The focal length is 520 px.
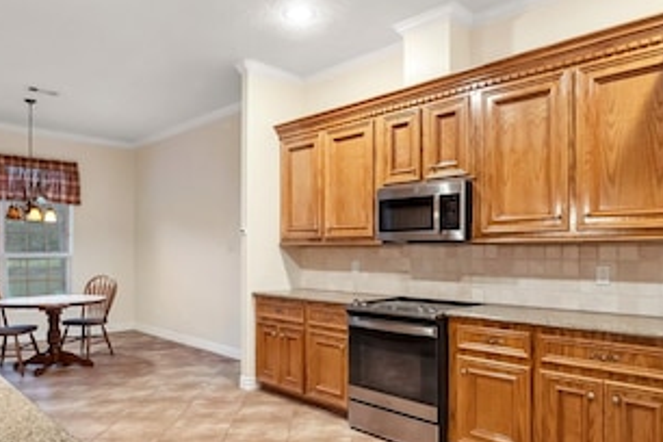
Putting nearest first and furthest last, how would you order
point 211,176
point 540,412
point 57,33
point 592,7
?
point 540,412 < point 592,7 < point 57,33 < point 211,176

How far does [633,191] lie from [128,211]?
6.42 metres

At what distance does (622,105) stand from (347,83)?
2358 millimetres

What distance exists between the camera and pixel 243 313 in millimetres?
4371

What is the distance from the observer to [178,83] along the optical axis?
4.95m

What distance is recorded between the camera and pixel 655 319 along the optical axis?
2603 millimetres

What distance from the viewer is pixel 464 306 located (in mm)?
3208

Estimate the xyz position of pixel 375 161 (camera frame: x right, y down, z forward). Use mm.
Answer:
(304, -405, 3715)

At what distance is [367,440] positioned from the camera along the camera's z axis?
3157mm

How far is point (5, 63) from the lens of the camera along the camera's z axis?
14.5ft

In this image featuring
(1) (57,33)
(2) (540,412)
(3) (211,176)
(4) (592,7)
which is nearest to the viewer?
(2) (540,412)

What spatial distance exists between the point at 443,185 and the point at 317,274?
1.73 metres

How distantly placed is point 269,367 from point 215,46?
257 cm

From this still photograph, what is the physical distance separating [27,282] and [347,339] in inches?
196

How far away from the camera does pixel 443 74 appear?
11.4ft

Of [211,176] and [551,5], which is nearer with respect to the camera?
[551,5]

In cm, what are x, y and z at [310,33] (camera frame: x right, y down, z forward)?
(-16, -135, 388)

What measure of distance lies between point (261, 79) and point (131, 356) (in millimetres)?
3302

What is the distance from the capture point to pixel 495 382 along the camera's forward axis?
2733 mm

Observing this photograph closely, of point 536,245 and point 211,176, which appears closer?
point 536,245

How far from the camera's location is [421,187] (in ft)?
10.9

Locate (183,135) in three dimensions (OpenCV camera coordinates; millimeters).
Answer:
(-1856, -1031, 6432)

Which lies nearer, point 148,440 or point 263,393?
point 148,440
